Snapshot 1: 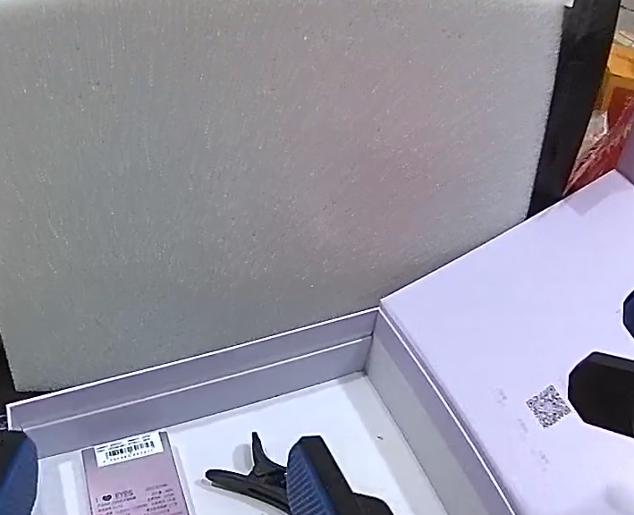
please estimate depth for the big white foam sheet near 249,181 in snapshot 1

11.1 inches

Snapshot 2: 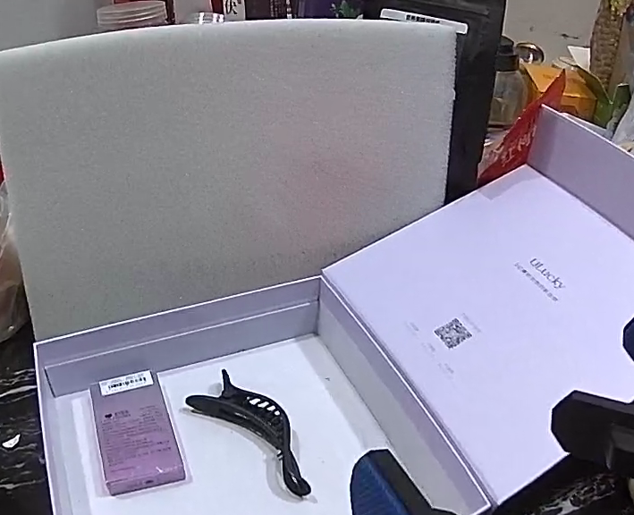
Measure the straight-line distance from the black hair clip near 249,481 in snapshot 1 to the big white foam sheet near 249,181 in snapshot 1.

6.1 inches

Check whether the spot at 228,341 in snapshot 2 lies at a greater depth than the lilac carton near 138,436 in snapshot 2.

Yep

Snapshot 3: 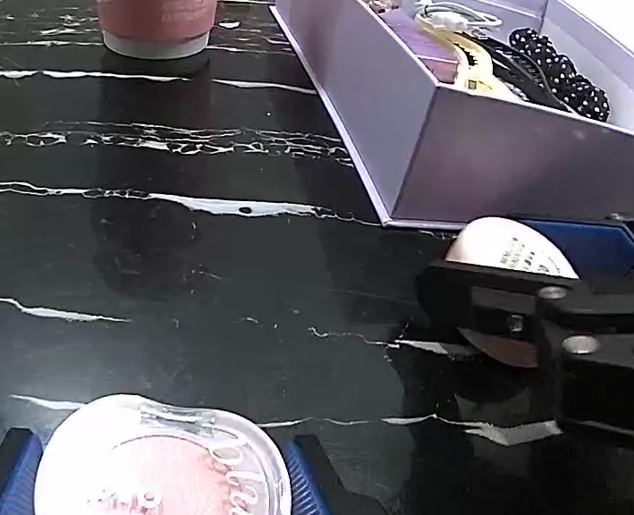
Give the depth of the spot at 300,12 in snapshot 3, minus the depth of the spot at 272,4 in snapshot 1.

2.0 inches

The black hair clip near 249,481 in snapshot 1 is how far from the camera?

10.5 inches

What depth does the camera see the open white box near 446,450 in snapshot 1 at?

11.0 inches

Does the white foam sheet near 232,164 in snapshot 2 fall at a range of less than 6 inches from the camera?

Nope

